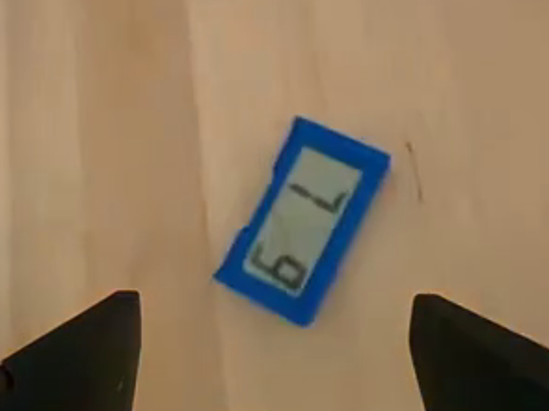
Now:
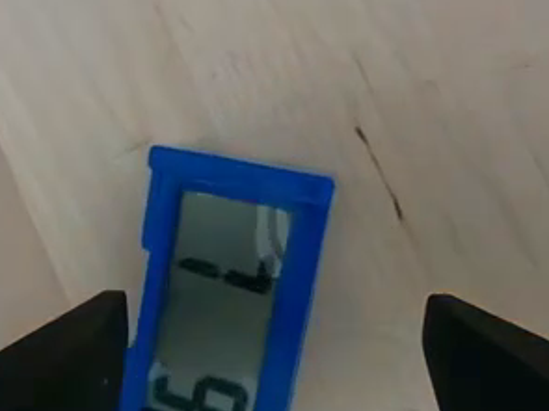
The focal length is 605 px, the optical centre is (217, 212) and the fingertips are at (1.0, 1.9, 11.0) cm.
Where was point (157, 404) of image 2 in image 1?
[251, 265]
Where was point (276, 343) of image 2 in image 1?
[333, 244]
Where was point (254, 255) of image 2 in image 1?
[333, 191]
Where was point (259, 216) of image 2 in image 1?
[343, 170]
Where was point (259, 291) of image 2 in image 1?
[331, 211]
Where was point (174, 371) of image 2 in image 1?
[266, 248]
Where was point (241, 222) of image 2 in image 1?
[331, 171]
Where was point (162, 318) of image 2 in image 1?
[269, 213]
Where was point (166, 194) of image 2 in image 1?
[294, 145]
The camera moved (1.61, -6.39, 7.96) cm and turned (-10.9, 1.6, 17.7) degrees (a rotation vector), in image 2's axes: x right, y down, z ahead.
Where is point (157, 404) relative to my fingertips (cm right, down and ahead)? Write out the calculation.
Same point in image 1: (251, 265)
Lens distortion: small
Corrected for the turn = (251, 265) rotated by (10.9, -1.6, -17.7) degrees = (231, 141)
Shift in y = 141 - 404 = -263 px
Pixels from centre = 141 - 212 = -71 px
Depth = (focal length * move down - pixels from centre * move ahead) / shift = (605 * (-6.39) - (-71) * 7.96) / (-263) = (-3865.95 - (-565.16)) / (-263) = -3300.79 / (-263) = 12.6 cm
Right of the camera = (x - centre x) * depth / focal length = (157 - 217) * 12.6 / 605 = -1.2 cm
Down from the camera = (y - centre y) * depth / focal length = (404 - 212) * 12.6 / 605 = 4.0 cm
From the fingertips = (right, down, depth) - fingertips = (-1.2, 4.0, 12.6) - (1.0, 1.9, 11.0) = (-2.2, 2.1, 1.6) cm
Between the fingers? no
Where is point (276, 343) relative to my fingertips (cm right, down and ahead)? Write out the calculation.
Same point in image 1: (333, 244)
Lens distortion: small
Corrected for the turn = (333, 244) rotated by (10.9, -1.6, -17.7) degrees = (304, 96)
Shift in y = 96 - 343 = -247 px
Pixels from centre = 96 - 212 = -116 px
Depth = (focal length * move down - pixels from centre * move ahead) / shift = (605 * (-6.39) - (-116) * 7.96) / (-247) = (-3865.95 - (-923.36)) / (-247) = -2942.59 / (-247) = 11.9 cm
Right of the camera = (x - centre x) * depth / focal length = (276 - 217) * 11.9 / 605 = 1.2 cm
Down from the camera = (y - centre y) * depth / focal length = (343 - 212) * 11.9 / 605 = 2.6 cm
From the fingertips = (right, down, depth) - fingertips = (1.2, 2.6, 11.9) - (1.0, 1.9, 11.0) = (0.2, 0.7, 0.9) cm
Between the fingers? maybe
